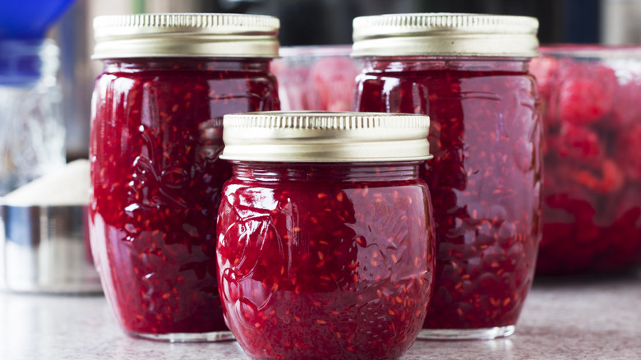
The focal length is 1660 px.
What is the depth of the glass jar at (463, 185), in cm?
60.2
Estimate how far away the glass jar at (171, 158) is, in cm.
59.7
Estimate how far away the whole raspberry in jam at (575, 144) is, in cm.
71.6
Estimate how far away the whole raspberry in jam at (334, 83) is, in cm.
73.6
